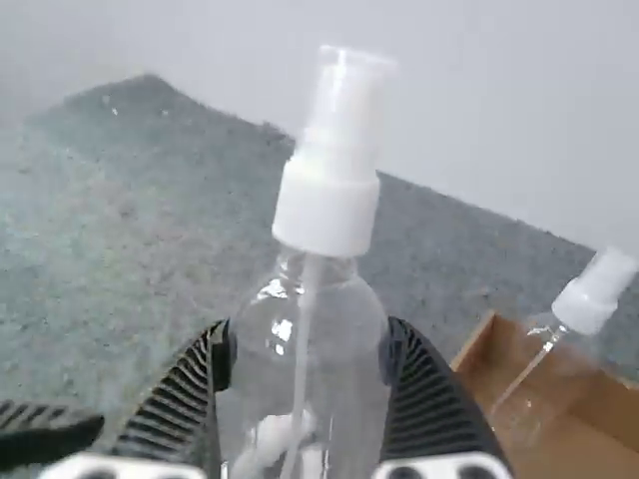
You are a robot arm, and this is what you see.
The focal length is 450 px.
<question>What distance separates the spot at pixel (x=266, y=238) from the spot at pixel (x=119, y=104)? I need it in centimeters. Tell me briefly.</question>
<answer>distance from the spot at pixel (x=266, y=238) to the spot at pixel (x=119, y=104) is roughly 35.8 cm</answer>
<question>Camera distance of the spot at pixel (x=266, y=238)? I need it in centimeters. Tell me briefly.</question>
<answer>The camera is separated from the spot at pixel (x=266, y=238) by 47.1 cm.</answer>
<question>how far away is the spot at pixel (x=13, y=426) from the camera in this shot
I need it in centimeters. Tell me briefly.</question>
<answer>The camera sees the spot at pixel (x=13, y=426) at a depth of 12.9 cm.</answer>
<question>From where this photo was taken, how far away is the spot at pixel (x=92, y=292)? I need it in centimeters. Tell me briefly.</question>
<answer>Seen from the camera, the spot at pixel (x=92, y=292) lies at a depth of 40.8 cm.</answer>
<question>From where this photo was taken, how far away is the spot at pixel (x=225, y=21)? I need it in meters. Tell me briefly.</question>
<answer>The estimated depth of the spot at pixel (x=225, y=21) from the camera is 0.634 m.</answer>
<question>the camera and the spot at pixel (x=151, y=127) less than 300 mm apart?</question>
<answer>No.</answer>
